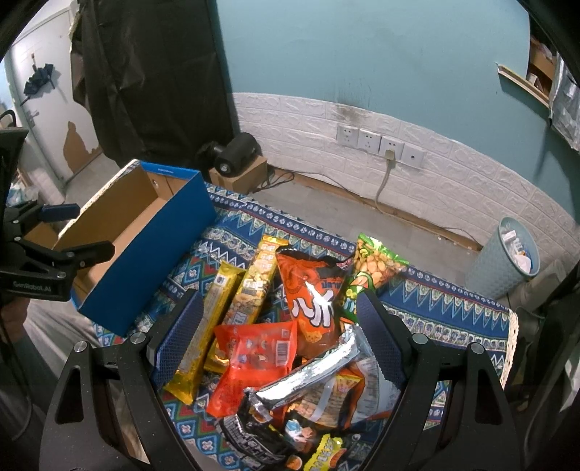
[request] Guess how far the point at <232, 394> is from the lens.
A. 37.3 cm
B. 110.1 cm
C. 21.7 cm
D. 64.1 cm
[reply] C.
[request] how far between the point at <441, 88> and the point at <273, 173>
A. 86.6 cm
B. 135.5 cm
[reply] A.
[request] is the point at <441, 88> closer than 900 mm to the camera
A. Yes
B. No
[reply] A.
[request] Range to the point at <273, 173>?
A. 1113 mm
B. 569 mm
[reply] A.
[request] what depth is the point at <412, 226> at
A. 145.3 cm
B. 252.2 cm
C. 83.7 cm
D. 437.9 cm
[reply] C.
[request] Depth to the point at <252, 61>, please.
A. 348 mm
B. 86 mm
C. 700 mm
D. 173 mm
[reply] C.
